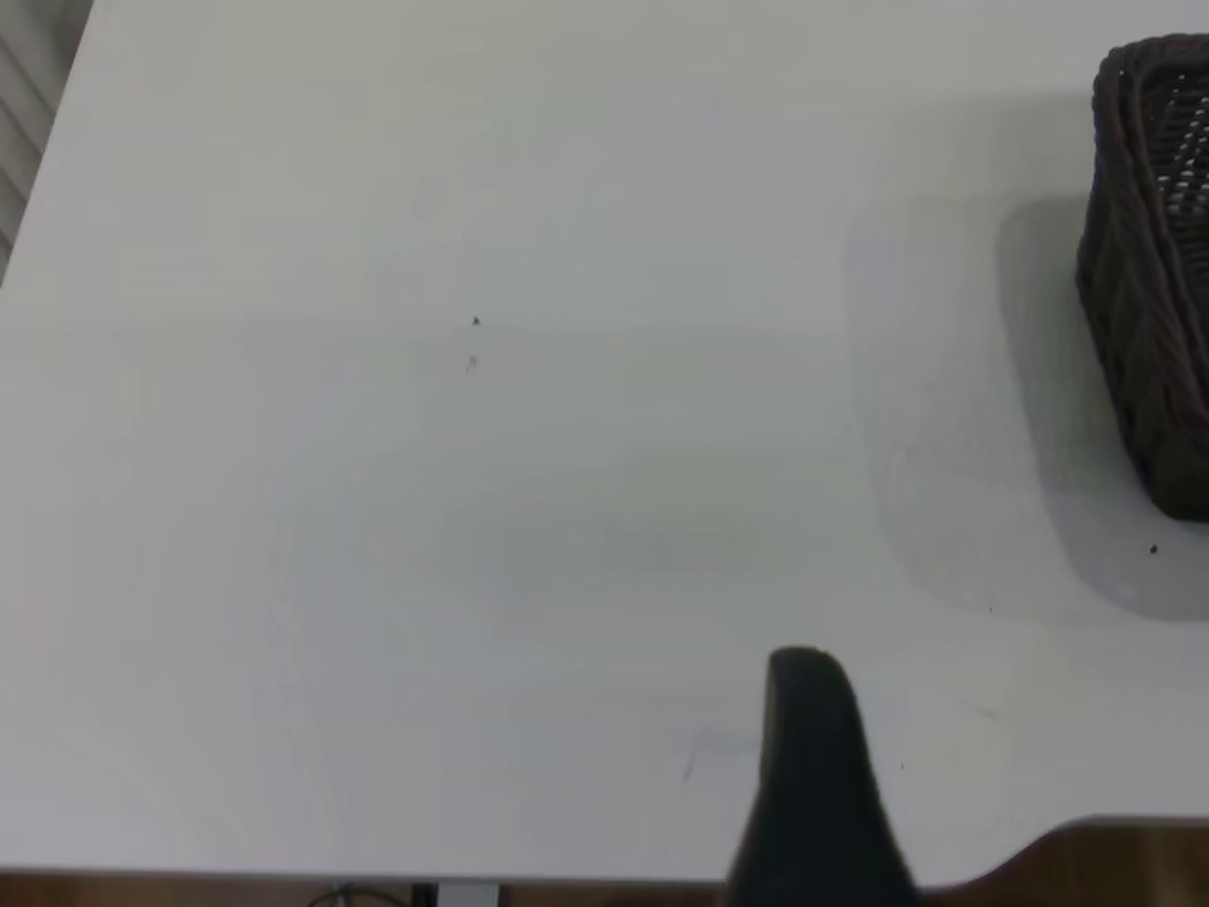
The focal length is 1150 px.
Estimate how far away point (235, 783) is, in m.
0.423
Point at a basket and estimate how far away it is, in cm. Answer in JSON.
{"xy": [1143, 250], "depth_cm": 41.3}
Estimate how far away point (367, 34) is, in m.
0.595
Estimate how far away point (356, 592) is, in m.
0.456
